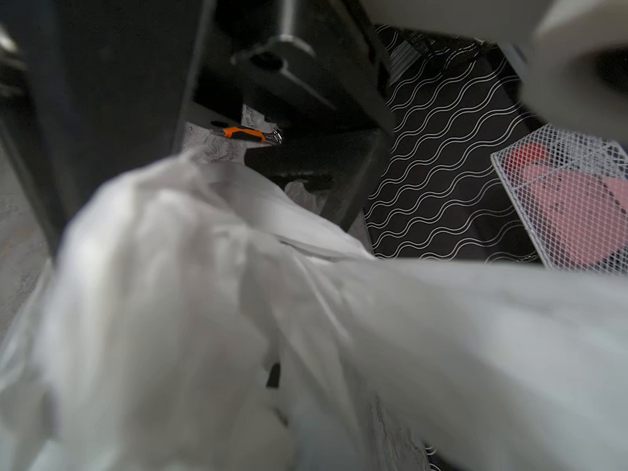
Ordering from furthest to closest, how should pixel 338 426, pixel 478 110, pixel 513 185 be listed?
pixel 478 110 > pixel 513 185 > pixel 338 426

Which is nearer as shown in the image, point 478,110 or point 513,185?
point 513,185

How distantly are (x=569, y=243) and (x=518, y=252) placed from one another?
15.3 centimetres

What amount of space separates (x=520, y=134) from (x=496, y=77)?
0.12 metres

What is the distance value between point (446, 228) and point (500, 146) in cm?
17.1

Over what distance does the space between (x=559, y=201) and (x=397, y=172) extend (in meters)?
0.36

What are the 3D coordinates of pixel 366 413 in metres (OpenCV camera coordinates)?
(0.013, 0.042, 0.069)

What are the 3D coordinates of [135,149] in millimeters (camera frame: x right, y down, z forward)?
(-31, -14, 43)

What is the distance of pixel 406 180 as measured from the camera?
26.24 inches

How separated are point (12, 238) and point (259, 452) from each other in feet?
1.22

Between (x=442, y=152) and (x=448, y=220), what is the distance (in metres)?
0.15

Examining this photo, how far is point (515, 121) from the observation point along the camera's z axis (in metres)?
0.52

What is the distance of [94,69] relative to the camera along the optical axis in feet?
0.12

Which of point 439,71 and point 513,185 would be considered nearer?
point 513,185

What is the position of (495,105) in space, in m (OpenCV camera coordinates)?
(0.350, -0.236, 0.543)

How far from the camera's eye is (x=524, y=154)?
1.259 feet

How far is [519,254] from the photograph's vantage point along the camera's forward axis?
49.4 cm

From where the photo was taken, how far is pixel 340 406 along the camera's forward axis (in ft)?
0.21

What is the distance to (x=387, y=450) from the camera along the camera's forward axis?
48.0 cm

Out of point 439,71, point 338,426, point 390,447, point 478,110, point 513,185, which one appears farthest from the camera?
point 439,71

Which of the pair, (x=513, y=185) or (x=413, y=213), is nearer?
(x=513, y=185)

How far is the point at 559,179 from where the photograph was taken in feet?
1.18

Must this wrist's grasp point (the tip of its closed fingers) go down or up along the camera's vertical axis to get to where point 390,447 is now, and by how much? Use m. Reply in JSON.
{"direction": "down", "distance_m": 0.300}

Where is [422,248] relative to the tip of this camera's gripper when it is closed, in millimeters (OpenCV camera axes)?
(249, -23, 524)

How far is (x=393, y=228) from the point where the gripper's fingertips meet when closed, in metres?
0.62

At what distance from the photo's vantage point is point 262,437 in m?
0.06

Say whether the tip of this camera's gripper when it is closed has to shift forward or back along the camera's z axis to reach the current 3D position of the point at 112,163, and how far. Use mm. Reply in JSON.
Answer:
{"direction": "back", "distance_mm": 54}
